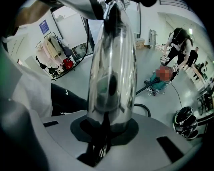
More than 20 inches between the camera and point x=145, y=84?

Yes

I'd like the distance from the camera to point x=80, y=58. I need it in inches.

77.6 inches

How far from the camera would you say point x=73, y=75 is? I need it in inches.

58.8 inches

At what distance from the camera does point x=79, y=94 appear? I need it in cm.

103.5 centimeters

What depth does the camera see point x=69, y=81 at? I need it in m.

1.375 meters

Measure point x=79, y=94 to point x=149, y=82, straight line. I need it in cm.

147.9 centimeters

